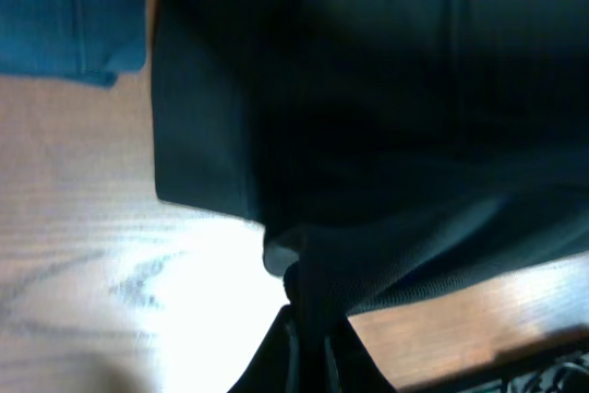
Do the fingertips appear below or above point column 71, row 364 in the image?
above

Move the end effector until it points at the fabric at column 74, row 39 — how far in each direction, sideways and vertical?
left: 11.4 centimeters / up: 6.6 centimeters

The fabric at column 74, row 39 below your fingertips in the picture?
no

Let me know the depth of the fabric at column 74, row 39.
16.9 centimeters

